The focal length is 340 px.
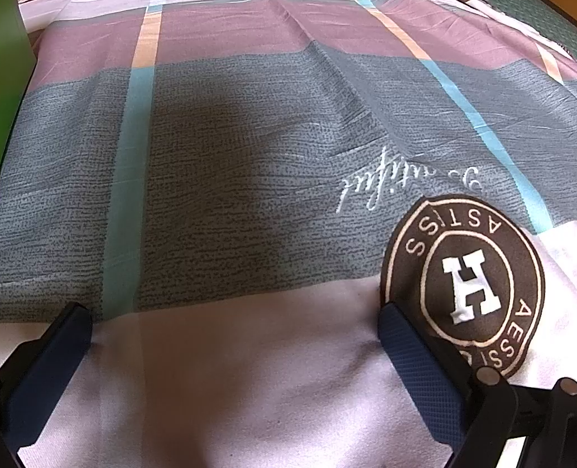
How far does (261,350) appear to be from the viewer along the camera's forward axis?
4.07 inches

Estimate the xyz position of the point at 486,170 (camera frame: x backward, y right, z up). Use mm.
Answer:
(-161, 108, 31)

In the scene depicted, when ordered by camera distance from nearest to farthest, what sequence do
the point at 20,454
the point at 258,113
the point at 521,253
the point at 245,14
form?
the point at 20,454 → the point at 521,253 → the point at 258,113 → the point at 245,14

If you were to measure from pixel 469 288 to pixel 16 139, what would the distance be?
229 millimetres

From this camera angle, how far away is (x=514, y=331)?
11.5 centimetres

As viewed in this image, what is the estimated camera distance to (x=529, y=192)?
15.7 centimetres

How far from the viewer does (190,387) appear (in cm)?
9.4

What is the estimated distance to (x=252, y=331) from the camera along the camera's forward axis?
10.6 centimetres

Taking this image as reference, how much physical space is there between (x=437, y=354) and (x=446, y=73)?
0.216m

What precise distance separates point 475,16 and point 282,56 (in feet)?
0.770

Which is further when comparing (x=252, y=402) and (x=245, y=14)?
(x=245, y=14)

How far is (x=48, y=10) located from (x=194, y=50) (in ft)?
0.777

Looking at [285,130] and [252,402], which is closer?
[252,402]

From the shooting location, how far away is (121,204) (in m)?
0.124

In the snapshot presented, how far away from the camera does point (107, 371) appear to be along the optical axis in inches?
3.58

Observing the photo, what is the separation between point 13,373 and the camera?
0.186 feet

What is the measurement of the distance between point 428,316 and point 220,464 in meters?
0.084

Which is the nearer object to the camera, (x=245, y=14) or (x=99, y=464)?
(x=99, y=464)

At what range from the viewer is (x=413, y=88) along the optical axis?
195 millimetres

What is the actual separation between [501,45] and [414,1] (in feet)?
0.307

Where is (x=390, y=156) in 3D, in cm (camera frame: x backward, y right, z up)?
(-15.2, 4.8, 3.5)

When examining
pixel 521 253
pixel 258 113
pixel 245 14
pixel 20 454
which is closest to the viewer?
pixel 20 454

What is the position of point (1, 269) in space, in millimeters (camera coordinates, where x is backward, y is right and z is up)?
(-100, -111, -17)
